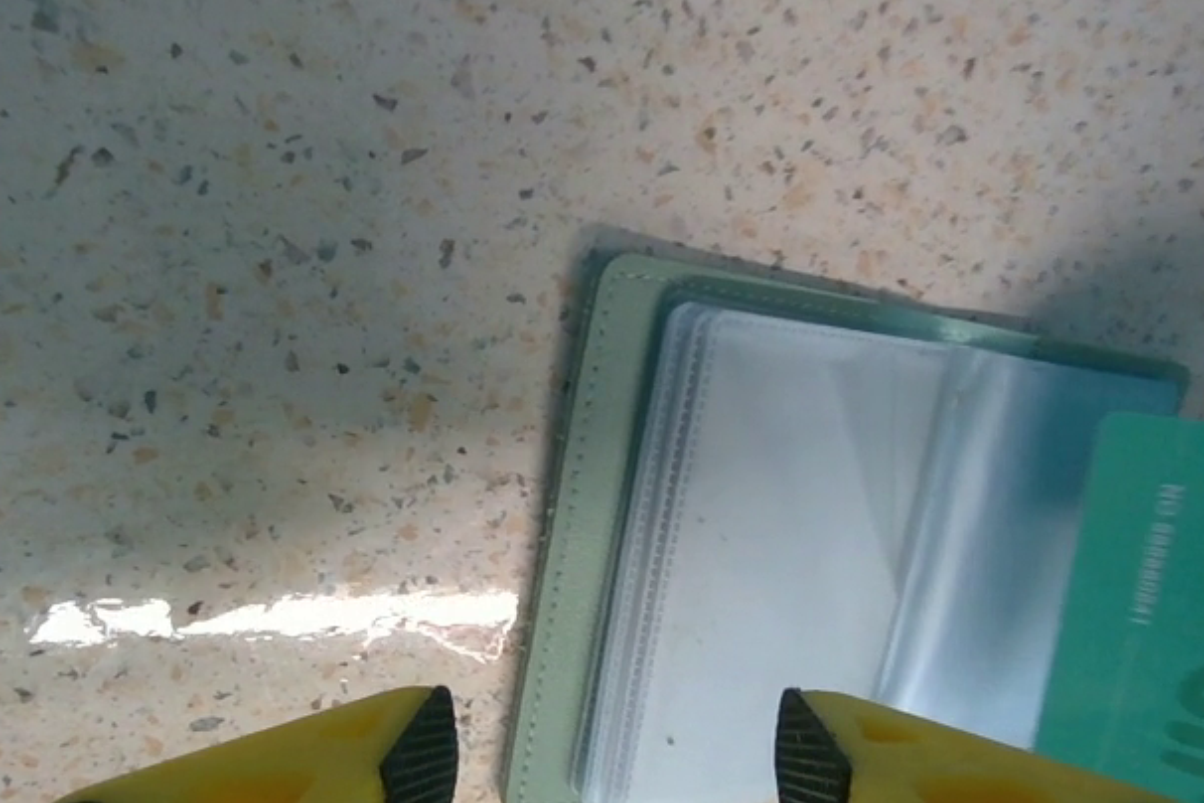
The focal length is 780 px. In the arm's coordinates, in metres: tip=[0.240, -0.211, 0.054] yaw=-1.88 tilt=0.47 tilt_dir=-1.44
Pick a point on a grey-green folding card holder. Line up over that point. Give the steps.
Grey-green folding card holder: pixel (610, 446)
Spot straight below the gripper: (506, 576)
Offset right in the picture ≈ 0.018 m
Offset up in the picture ≈ 0.022 m
Picture right, in the arm's axes = (cos(yaw), sin(yaw)) = (cos(-1.88), sin(-1.88)) = (-0.304, -0.953)
Picture up, in the arm's axes = (-sin(yaw), cos(yaw)) = (0.953, -0.304)
Move = offset right · picture right + offset up · picture up = 0.018 · (-0.304, -0.953) + 0.022 · (0.953, -0.304) = (0.015, -0.024) m
New position = tip + move = (0.240, -0.211) + (0.015, -0.024) = (0.255, -0.235) m
Distance to move = √(0.015² + (-0.024)²) = 0.028 m
Lined up before moving (within 0.02 m)? 0.028 ≥ 0.02, so no
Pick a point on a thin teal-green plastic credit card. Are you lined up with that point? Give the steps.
Thin teal-green plastic credit card: pixel (1155, 605)
Spot straight below the gripper: (506, 576)
Offset right in the picture ≈ 0.109 m
Offset up in the picture ≈ -0.008 m
Picture right, in the arm's axes = (cos(yaw), sin(yaw)) = (cos(-1.88), sin(-1.88)) = (-0.304, -0.953)
Picture up, in the arm's axes = (-sin(yaw), cos(yaw)) = (0.953, -0.304)
Move = offset right · picture right + offset up · picture up = 0.109 · (-0.304, -0.953) + (-0.008) · (0.953, -0.304) = (-0.041, -0.101) m
New position = tip + move = (0.240, -0.211) + (-0.041, -0.101) = (0.199, -0.312) m
Distance to move = √((-0.041)² + (-0.101)²) = 0.109 m
Lined up (within 0.02 m)? 0.109 ≥ 0.02, so no
